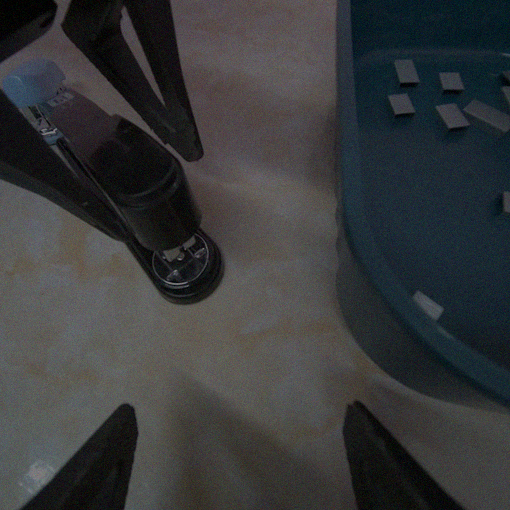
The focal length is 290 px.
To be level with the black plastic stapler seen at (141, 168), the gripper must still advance 4 centimeters.
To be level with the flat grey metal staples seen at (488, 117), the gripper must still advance 12 centimeters.
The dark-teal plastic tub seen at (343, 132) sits 10 centimeters from the gripper's fingertips.
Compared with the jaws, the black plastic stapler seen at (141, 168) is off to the left.
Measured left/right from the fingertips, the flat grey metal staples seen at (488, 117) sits 15 centimeters to the right.
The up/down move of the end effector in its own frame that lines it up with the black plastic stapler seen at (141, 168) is 7 centimeters up.
